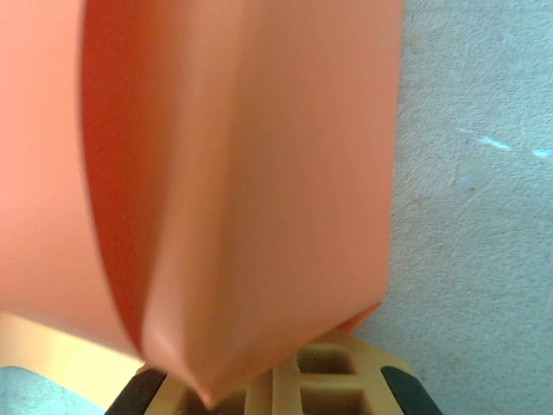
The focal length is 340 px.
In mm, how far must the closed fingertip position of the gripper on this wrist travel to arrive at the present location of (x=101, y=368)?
78

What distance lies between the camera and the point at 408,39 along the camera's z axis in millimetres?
86

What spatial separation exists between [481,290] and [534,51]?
5.4 cm

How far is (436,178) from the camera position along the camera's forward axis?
0.081m

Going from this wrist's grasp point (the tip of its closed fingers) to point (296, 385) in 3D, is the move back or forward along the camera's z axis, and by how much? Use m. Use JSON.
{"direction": "back", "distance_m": 0.035}

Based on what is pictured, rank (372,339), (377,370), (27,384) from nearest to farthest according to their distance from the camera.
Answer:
(377,370) → (372,339) → (27,384)

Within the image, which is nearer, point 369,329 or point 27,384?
point 369,329

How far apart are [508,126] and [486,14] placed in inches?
1.07

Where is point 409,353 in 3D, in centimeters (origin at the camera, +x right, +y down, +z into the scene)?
(3.2, 3.5, 8.1)

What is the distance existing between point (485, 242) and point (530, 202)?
12mm

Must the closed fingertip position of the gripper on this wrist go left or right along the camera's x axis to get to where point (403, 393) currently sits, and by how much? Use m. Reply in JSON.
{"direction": "right", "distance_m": 0.021}

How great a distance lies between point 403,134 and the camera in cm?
8.5

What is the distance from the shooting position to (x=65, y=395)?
136mm

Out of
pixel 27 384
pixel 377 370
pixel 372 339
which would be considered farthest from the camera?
pixel 27 384

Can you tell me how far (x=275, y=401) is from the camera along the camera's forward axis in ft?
0.179

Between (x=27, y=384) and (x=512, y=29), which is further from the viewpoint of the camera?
(x=27, y=384)

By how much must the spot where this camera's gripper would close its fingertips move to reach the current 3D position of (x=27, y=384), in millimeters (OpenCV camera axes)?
(-109, 44, 54)

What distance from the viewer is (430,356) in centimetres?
7.9

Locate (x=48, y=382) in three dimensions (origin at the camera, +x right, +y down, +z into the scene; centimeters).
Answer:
(-9.5, 7.4, 14.1)

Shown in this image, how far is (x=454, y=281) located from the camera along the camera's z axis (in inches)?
3.05

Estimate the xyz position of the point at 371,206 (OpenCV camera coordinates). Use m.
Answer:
(0.022, 0.000, 0.078)

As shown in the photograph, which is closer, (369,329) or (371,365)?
(371,365)

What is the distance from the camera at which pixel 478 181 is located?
0.077 m

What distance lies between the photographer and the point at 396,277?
8.3 centimetres
